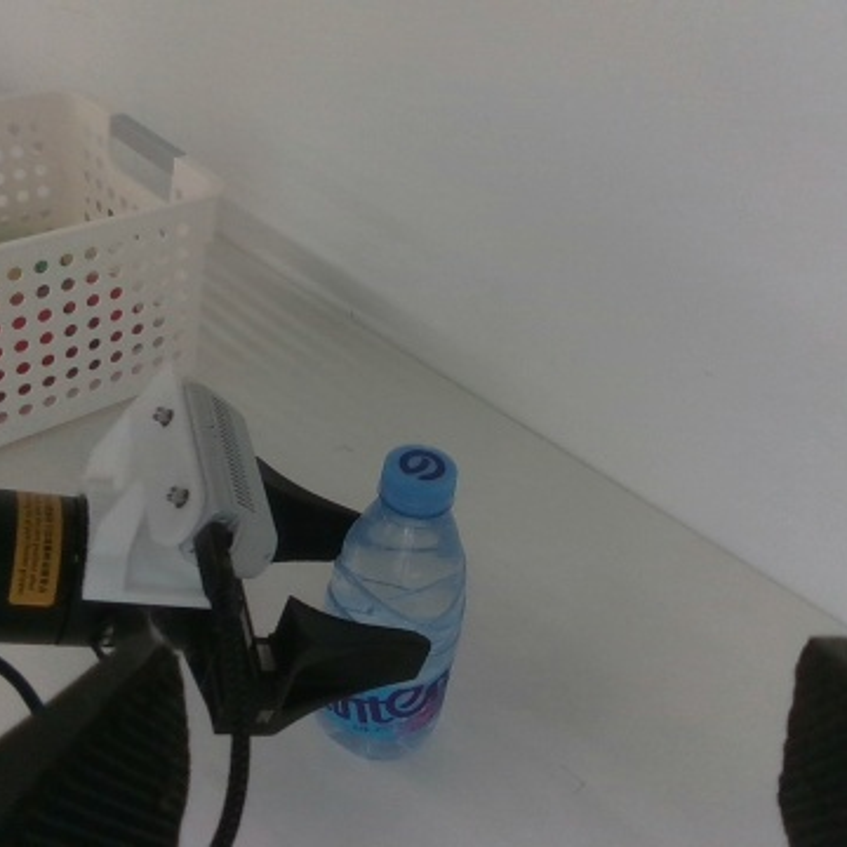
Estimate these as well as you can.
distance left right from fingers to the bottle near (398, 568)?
0.9 inches left
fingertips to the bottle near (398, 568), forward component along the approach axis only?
11.4 inches
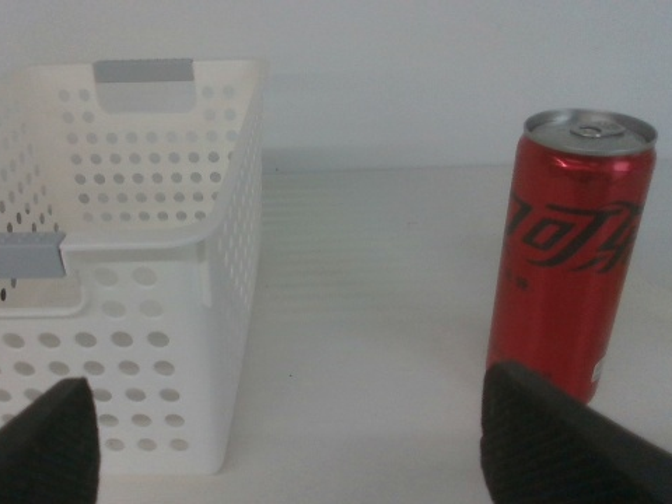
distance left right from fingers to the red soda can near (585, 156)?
4.9 inches right
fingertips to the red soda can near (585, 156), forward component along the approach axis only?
6.3 inches
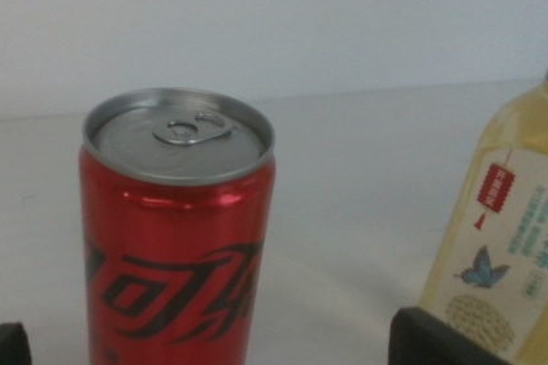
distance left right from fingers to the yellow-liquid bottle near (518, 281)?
4.9 inches right
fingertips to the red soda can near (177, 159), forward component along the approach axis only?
2.2 inches
